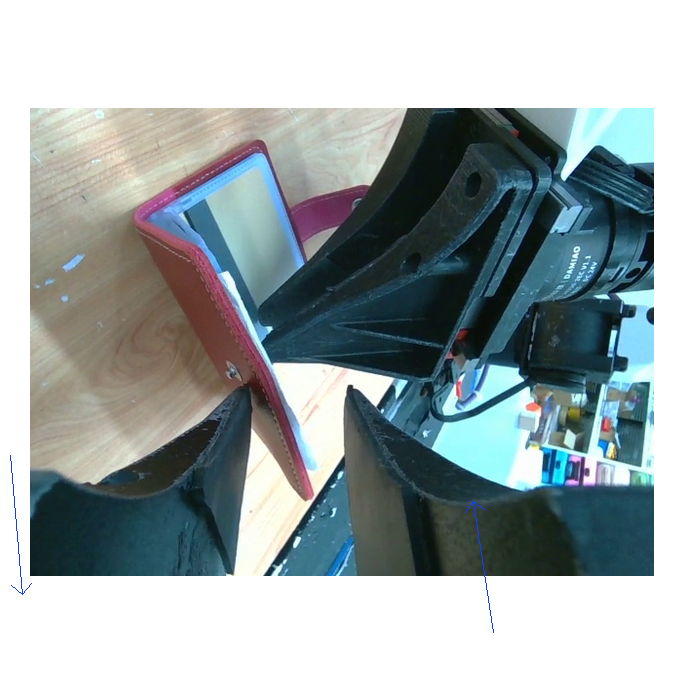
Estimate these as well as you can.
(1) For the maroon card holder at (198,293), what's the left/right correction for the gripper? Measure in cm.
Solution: 3.5 cm left
